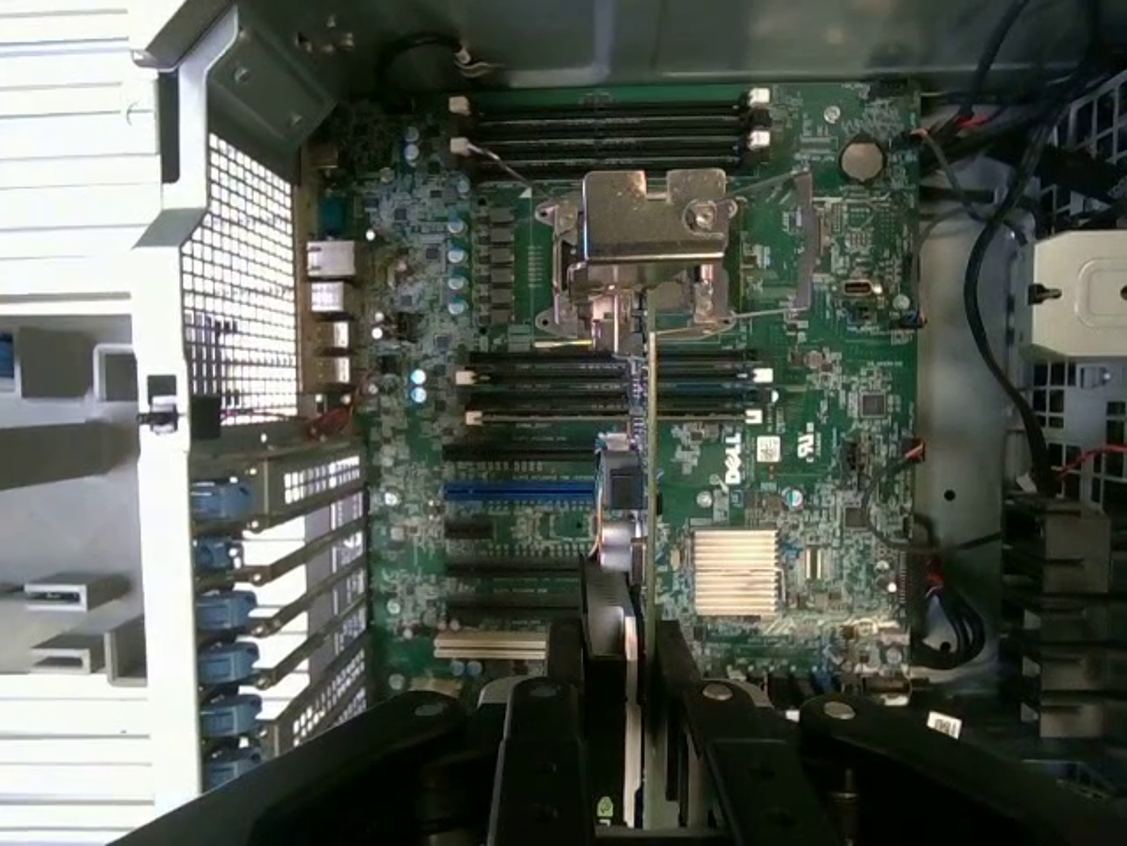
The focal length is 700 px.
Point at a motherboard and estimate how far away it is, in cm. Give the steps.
Position in the image: (687, 406)
Endpoints: (345, 397), (913, 380)
Size in pixels = sqrt((913 - 345)^2 + (397 - 380)^2) = 568 px
Actual size: about 28.9 cm
Distance = focal length * actual size / size in pixels = 700 * 28.9 / 568 = 35.6 cm
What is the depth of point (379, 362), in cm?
35.2
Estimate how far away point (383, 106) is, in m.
0.357
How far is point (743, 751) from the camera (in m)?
0.088
